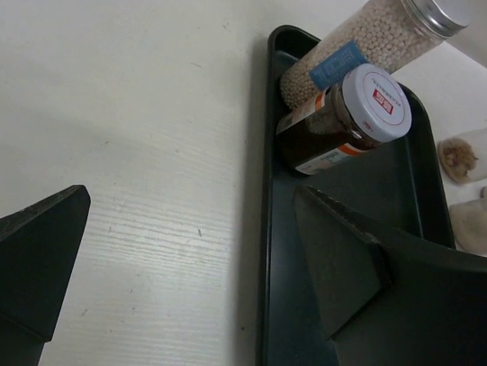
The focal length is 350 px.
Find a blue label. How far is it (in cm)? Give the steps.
Location: (347, 57)
Edge pixels: (314, 83), (359, 50)
Size in the image = sqrt((359 - 314)^2 + (83 - 50)^2) = 56 px
Actual size ≈ 4.7 cm
Depth = focal length * actual size / size in the image = 350 * 4.7 / 56 = 29.4 cm
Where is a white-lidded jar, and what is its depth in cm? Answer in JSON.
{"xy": [421, 10], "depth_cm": 23.4}
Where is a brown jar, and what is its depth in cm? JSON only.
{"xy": [360, 114], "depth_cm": 24.7}
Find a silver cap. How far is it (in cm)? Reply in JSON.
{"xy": [442, 9], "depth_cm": 23.1}
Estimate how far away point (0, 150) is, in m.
0.218
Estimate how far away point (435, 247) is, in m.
0.080
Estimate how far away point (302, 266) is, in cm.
29.0
